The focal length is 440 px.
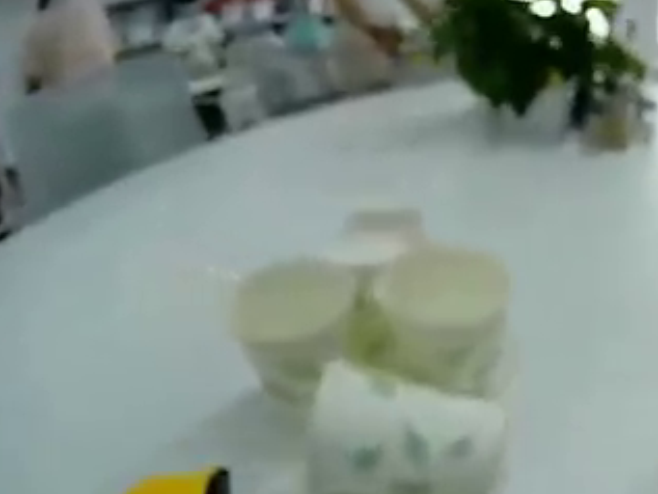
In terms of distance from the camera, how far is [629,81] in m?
0.609

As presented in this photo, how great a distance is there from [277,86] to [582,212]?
242.3 cm

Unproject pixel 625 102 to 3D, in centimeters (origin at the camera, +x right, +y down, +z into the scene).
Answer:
(49.7, -26.9, 61.5)

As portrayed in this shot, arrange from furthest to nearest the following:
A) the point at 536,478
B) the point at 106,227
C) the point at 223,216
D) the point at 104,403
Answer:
the point at 106,227, the point at 223,216, the point at 104,403, the point at 536,478

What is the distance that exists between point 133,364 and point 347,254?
0.712ft

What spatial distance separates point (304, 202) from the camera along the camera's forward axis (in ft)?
1.919

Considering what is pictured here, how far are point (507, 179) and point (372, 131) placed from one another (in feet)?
1.251

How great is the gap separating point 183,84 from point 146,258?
2.065 feet

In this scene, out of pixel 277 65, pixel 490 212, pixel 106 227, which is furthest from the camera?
pixel 277 65

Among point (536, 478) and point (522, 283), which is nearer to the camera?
point (536, 478)

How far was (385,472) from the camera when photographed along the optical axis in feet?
0.578

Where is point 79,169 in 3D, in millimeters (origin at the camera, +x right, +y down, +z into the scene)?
(-561, -177, 858)

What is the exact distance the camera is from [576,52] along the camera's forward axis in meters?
0.607

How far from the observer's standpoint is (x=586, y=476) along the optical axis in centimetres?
18.4

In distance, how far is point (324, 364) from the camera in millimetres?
216

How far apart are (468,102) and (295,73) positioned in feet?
6.019

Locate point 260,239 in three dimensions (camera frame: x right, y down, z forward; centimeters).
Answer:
(-7.9, -0.9, 50.7)

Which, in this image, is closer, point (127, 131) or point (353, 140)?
point (353, 140)

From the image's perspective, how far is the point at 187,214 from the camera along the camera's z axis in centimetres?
62.6

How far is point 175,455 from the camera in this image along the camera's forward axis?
254 mm

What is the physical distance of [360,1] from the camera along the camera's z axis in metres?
1.387

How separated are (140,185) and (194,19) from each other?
3.589m
